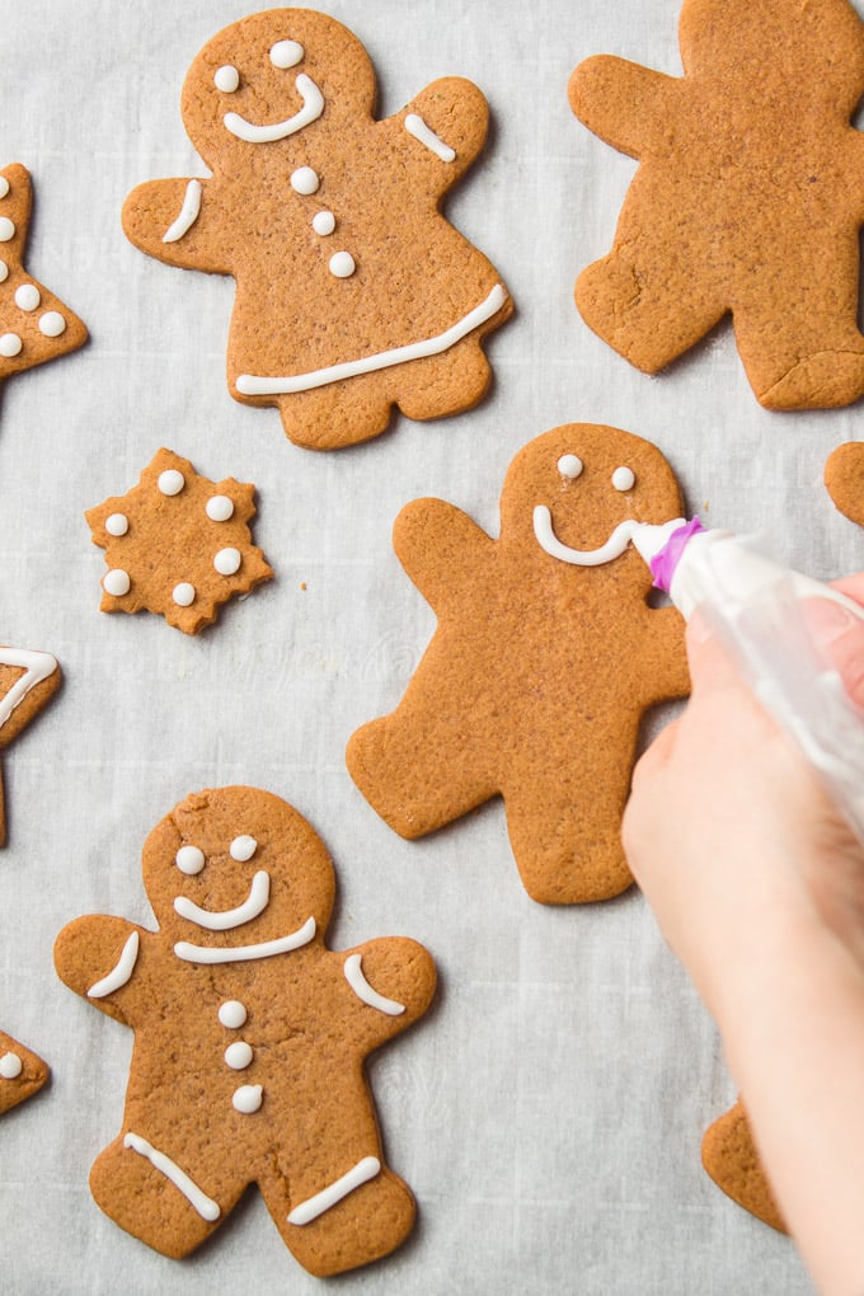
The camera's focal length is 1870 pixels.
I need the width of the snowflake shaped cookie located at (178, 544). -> 0.034m
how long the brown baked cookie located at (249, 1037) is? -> 0.091m
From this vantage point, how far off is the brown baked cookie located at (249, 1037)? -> 0.349m
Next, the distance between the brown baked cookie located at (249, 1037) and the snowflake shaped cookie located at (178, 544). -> 0.094m
